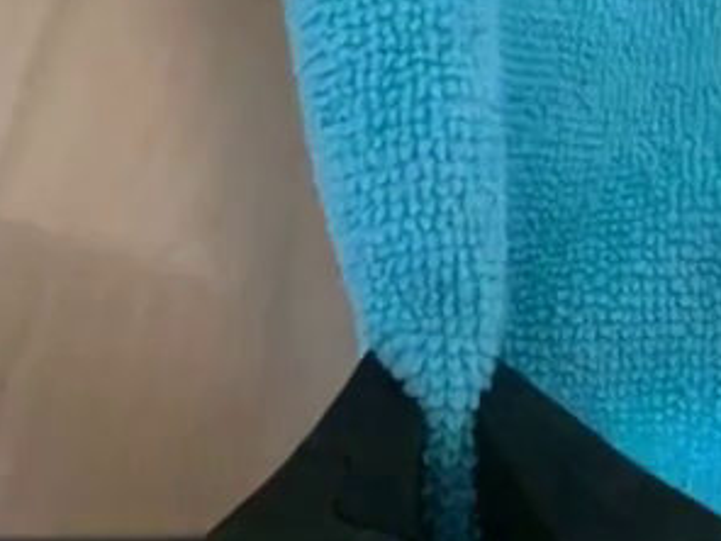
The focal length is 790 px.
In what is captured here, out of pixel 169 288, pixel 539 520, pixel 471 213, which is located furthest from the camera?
pixel 169 288

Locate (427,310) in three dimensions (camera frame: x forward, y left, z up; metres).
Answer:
(0.091, -0.008, -0.005)

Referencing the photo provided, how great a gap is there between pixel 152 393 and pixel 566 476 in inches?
2.65

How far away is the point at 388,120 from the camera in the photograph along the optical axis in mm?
94

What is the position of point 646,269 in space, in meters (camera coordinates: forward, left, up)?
(0.126, -0.046, 0.000)

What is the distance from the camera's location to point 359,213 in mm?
95

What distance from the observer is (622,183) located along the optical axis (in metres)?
0.127

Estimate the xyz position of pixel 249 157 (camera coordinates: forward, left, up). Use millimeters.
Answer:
(122, 17, 18)

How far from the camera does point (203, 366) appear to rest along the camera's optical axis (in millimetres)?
117

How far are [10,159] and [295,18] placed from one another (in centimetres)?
4.7

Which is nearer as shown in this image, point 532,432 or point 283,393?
point 532,432

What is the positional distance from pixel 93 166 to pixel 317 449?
2.47 inches

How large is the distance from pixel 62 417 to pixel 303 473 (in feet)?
0.182

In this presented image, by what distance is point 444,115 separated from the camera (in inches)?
3.69

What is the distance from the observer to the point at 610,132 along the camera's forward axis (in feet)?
0.419

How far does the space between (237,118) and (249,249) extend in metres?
0.021

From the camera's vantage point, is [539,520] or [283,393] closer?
[539,520]

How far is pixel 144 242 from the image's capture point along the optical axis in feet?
0.383

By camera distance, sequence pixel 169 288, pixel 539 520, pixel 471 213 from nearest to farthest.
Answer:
pixel 539 520 < pixel 471 213 < pixel 169 288

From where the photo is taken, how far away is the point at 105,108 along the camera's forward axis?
0.117 m

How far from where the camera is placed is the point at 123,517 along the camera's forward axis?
112 mm

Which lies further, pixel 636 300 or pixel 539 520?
pixel 636 300

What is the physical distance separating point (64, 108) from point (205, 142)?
21 millimetres
